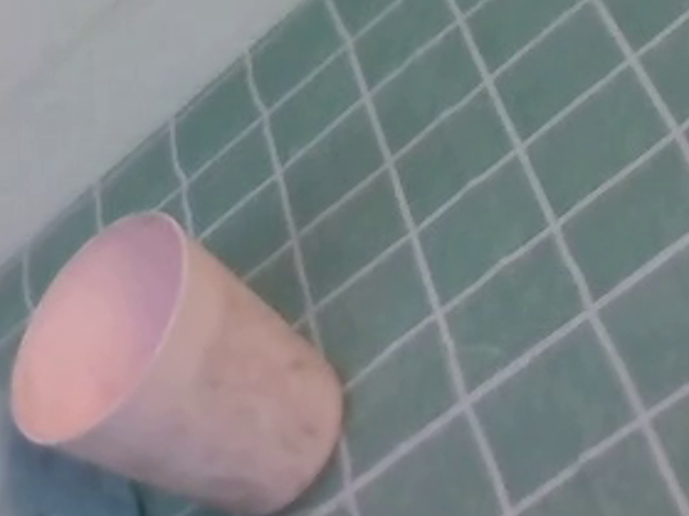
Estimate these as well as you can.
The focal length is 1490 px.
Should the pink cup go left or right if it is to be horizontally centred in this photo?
Right
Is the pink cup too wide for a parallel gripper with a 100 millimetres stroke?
No
